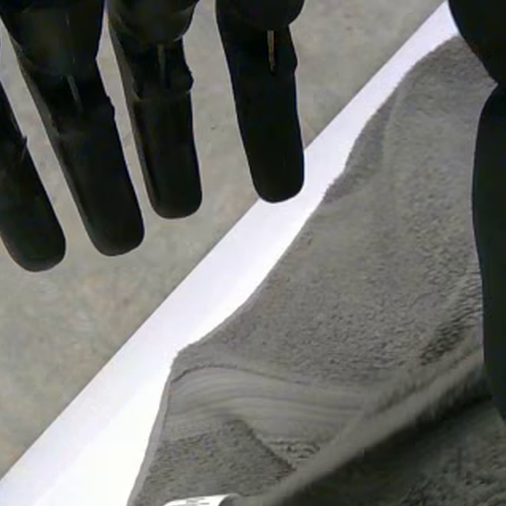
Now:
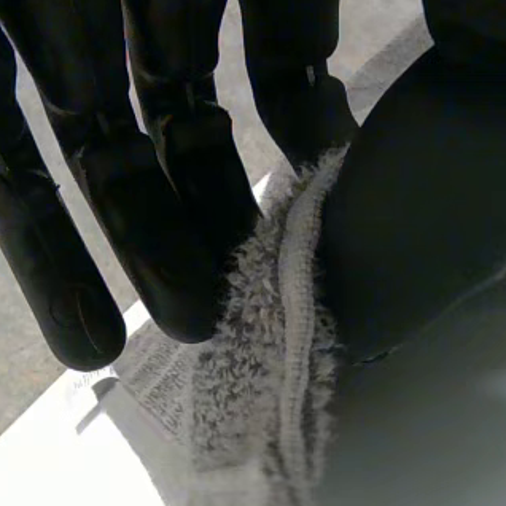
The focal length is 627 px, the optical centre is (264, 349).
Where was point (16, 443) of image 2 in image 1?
[76, 419]
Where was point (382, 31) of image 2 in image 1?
[364, 58]
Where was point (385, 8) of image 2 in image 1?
[366, 38]
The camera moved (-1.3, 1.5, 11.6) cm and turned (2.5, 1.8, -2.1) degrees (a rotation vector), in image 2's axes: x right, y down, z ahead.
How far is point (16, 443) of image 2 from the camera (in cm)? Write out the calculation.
Match in image 1: (76, 419)
Lens distortion: small
Corrected for the turn = (76, 419) rotated by (-2.5, -1.8, 2.1) degrees = (50, 440)
Disparity in x = 50 - 16 = 34 px
Pixels from centre = 50 - 264 = -214 px
Depth = (focal length * move right - pixels from centre * move ahead) / disparity = (627 * (-1.3) - (-214) * 11.6) / 34 = (-815.1 - (-2482.4)) / 34 = 1667.3 / 34 = 49.0 cm
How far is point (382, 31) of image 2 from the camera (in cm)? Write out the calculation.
Match in image 1: (364, 58)
Lens distortion: small
Corrected for the turn = (364, 58) rotated by (-2.5, -1.8, 2.1) degrees = (352, 95)
Disparity in y = 95 - 31 = 64 px
Pixels from centre = 95 - 349 = -254 px
Depth = (focal length * move down - pixels from centre * move ahead) / disparity = (627 * 1.5 - (-254) * 11.6) / 64 = (940.5 - (-2946.4)) / 64 = 3886.9 / 64 = 60.7 cm
